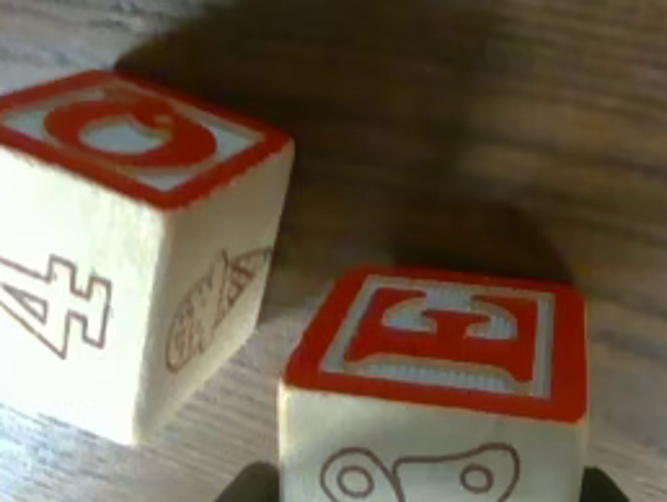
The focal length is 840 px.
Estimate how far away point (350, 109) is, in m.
0.105
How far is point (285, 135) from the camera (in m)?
0.107
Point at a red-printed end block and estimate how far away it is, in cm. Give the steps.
Location: (422, 335)
Opposite edges: (315, 322), (584, 356)
Apparent size = √((584 - 315)² + (356 - 322)²) = 271 px
Physical size ≈ 2.9 cm
Distance = focal length × physical size / apparent size = 840 × 2.9 / 271 = 9.0 cm
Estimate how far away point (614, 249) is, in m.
0.101
